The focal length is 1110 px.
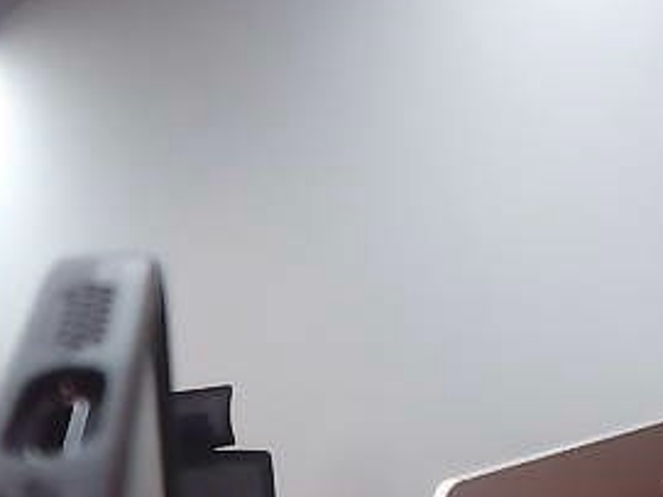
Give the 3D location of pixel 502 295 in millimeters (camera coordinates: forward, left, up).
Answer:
(2873, -433, -120)

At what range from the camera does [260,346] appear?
11.787 ft

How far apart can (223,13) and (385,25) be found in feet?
2.341

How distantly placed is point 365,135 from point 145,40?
3.758 ft

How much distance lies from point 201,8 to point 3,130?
149.6 cm

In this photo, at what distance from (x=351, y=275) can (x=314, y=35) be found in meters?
0.709

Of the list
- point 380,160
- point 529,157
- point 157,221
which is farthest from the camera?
point 157,221

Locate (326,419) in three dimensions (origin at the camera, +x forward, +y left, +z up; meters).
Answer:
(3.388, 0.013, -0.526)

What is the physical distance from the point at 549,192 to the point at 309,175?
0.851m

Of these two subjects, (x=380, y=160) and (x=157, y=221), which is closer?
(x=380, y=160)

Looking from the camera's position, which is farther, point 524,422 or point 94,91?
point 94,91

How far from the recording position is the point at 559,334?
2754mm

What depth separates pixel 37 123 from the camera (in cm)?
455.2

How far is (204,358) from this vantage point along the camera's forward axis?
382.7 centimetres

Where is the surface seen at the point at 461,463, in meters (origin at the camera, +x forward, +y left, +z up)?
(3.008, -0.351, -0.583)

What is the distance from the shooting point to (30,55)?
14.963 ft

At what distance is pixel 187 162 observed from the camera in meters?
3.814

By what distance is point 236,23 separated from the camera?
3.575 meters

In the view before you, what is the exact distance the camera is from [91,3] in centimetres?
417.8

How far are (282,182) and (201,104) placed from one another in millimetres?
478

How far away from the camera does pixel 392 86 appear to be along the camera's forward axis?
310.2cm

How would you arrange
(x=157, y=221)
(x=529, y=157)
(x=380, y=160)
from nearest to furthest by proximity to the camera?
(x=529, y=157) → (x=380, y=160) → (x=157, y=221)

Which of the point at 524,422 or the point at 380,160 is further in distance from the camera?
the point at 380,160
